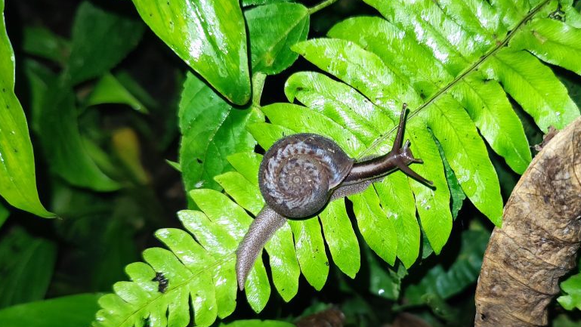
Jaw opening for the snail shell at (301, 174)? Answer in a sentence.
The width of the snail shell at (301, 174) is 1.0 inches.

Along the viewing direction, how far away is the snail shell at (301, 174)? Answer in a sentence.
The snail shell at (301, 174) sits 7.6 inches from the camera.

